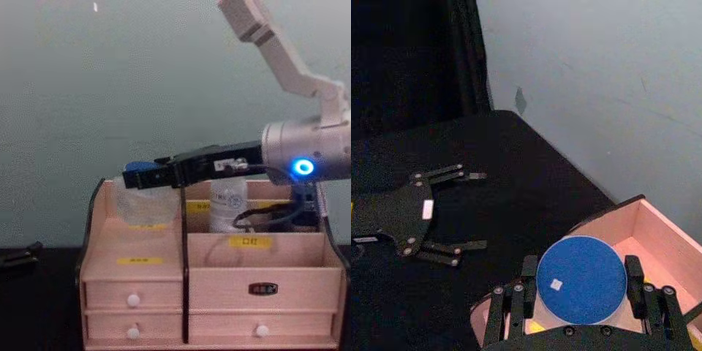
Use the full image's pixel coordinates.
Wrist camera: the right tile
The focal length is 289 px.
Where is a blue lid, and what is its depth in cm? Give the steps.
Location: (583, 279)
Endpoints: (536, 280), (626, 280)
Apparent span = 626 - 536 = 90 px
Real span ≈ 4.7 cm
Depth = focal length * real span / apparent span = 289 * 4.7 / 90 = 15.1 cm
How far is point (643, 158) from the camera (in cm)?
40.7
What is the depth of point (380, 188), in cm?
51.6
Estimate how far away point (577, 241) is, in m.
0.161
